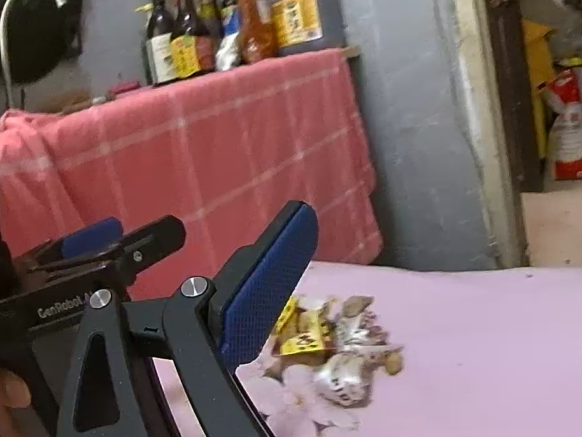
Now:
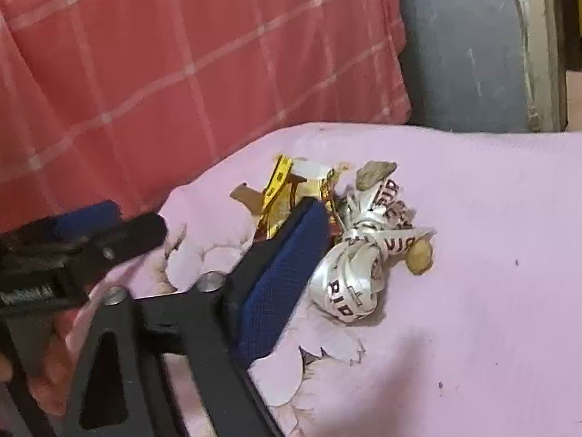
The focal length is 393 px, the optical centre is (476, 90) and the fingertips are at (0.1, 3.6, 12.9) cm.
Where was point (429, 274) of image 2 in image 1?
[401, 375]
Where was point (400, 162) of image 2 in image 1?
[375, 296]
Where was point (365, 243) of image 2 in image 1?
[354, 354]
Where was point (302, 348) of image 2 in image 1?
[316, 421]
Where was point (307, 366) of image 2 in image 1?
[320, 432]
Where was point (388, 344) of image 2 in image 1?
[375, 418]
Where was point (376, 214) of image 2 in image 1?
[360, 335]
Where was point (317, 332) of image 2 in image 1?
[325, 411]
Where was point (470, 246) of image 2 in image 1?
[432, 355]
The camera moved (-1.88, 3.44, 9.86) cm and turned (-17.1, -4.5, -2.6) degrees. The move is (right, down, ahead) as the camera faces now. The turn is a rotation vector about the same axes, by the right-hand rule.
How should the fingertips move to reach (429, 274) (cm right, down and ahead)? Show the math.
Match in image 1: (401, 375)
Lens distortion: too large to triangulate
Estimated depth: about 19.1 cm
Right of the camera: about -2.5 cm
Down from the camera: about 9.8 cm
Offset = (right, down, depth) - fingertips = (-2.5, 9.8, 19.1) - (0.1, 3.6, 12.9) = (-2.6, 6.2, 6.2) cm
Is that point where the fingertips would close? no
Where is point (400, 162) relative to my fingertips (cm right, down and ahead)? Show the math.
Match in image 1: (375, 296)
Lens distortion: too large to triangulate
Estimated depth: about 29.6 cm
Right of the camera: about -5.8 cm
Down from the camera: about 5.6 cm
Offset = (right, down, depth) - fingertips = (-5.8, 5.6, 29.6) - (0.1, 3.6, 12.9) = (-5.9, 2.0, 16.7) cm
Is that point where the fingertips would close? no
